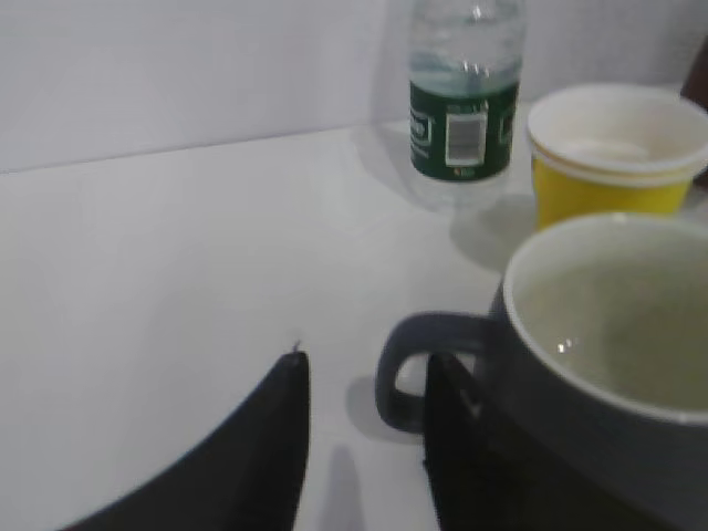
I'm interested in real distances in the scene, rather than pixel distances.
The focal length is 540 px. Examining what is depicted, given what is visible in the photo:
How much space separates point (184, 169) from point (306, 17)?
0.136 m

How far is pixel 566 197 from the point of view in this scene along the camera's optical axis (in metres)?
0.223

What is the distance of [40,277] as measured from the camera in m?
0.311

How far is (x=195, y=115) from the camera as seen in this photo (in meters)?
0.403

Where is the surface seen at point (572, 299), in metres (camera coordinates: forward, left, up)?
(0.193, -0.077, -0.018)

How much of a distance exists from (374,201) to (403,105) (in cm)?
11.2

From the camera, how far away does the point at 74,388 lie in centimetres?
24.6

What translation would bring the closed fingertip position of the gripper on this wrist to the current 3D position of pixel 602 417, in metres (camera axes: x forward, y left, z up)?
(0.007, -0.054, -0.004)

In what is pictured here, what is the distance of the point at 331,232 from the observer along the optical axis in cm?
31.9

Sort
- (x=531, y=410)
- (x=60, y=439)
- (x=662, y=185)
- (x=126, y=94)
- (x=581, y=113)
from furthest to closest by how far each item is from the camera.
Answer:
(x=126, y=94), (x=581, y=113), (x=60, y=439), (x=662, y=185), (x=531, y=410)

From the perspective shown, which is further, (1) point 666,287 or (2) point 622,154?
(2) point 622,154

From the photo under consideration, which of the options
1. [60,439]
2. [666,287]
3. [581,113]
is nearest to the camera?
[666,287]

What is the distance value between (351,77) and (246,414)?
0.345 m

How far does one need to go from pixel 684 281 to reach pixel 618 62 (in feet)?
1.008

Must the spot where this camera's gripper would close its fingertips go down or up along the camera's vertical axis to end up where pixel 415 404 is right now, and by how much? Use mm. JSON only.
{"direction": "down", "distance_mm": 22}

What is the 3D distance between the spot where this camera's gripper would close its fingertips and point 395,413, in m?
0.078

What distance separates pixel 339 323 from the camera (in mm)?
262

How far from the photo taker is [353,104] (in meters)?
0.412

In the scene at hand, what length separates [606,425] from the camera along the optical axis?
12.7 cm

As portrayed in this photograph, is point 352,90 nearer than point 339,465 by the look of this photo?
No

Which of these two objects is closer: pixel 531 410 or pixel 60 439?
pixel 531 410

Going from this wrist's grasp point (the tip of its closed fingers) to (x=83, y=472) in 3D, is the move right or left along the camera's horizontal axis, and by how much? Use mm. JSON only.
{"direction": "left", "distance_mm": 108}

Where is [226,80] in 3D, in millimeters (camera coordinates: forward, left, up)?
(390, 91, 119)

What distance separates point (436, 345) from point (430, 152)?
150mm

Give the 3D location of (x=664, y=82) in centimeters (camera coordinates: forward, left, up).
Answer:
(44.0, -24.8, 13.2)

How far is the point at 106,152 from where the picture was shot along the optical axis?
0.412 metres

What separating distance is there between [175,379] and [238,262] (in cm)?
8.0
